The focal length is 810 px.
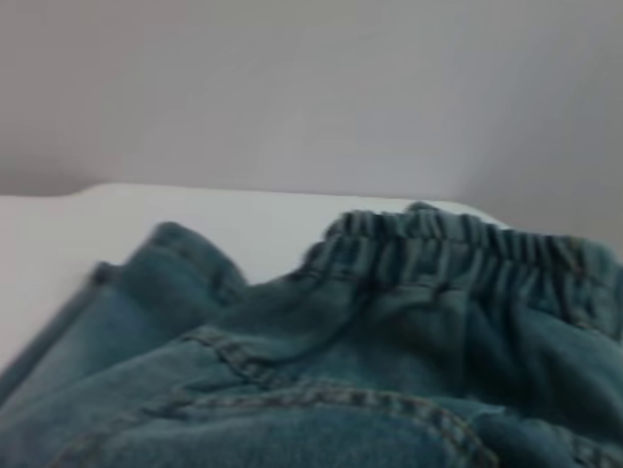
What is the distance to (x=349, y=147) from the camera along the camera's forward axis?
0.624 m

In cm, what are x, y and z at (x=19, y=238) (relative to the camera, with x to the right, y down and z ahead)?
(-13.1, 0.2, 37.3)

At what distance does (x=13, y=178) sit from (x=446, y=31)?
350 millimetres

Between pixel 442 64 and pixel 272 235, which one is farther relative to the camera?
pixel 442 64

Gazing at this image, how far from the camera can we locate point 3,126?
42.8 cm

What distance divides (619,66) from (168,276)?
690 mm

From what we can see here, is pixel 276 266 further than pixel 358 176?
No

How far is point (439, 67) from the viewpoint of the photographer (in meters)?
0.653

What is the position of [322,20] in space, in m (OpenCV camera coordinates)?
(0.008, -0.141, 0.543)

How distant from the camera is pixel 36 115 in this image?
0.437 metres

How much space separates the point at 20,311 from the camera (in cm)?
31.4

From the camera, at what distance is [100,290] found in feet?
1.082

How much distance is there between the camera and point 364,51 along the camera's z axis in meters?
0.584

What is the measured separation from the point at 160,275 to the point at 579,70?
0.608 m

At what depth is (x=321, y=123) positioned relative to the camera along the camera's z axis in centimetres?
59.0

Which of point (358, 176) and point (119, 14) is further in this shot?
point (358, 176)

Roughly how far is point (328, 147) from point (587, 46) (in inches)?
13.61
